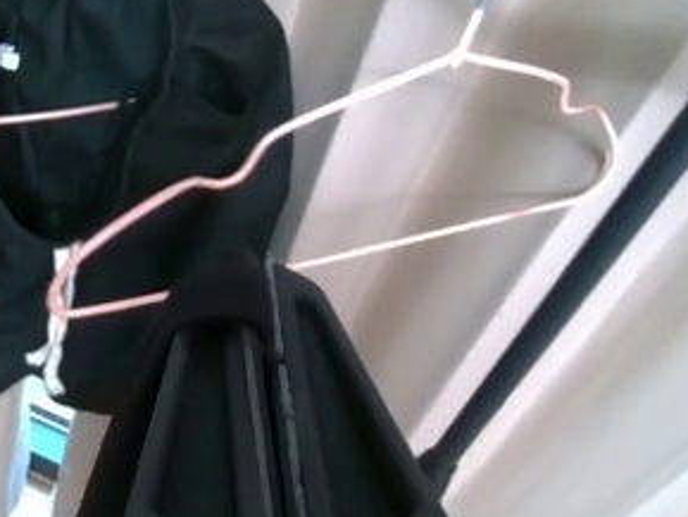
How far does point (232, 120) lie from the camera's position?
600 mm

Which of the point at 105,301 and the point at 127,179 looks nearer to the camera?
the point at 127,179

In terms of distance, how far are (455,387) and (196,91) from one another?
1.295ft

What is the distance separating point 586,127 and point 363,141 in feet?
0.561

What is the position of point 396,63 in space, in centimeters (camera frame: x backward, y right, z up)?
(-63.5, 3.9, 15.1)

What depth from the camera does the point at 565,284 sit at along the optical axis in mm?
493

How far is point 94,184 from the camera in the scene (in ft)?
1.845

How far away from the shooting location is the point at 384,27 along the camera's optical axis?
2.023ft

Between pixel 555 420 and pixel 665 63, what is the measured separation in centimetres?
41.9

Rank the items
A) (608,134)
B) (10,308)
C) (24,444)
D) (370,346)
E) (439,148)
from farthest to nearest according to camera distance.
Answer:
(24,444), (370,346), (439,148), (608,134), (10,308)

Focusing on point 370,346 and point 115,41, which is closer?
point 115,41

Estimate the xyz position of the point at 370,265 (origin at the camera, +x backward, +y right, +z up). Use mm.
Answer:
(-803, 25, -9)

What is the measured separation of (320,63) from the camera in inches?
26.27

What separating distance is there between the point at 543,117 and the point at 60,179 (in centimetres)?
38.6

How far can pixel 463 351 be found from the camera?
76.5 centimetres

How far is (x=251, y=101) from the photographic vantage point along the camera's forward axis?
0.610m

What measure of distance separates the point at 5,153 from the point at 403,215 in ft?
1.243

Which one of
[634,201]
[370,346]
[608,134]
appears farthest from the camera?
[370,346]

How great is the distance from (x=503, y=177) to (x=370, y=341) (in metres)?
0.242

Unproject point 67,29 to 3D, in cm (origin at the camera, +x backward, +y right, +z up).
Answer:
(-51.8, -18.8, 15.7)

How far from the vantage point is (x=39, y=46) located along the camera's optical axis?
51.0 centimetres

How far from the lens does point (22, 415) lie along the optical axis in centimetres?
101.6

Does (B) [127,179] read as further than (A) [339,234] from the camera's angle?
No
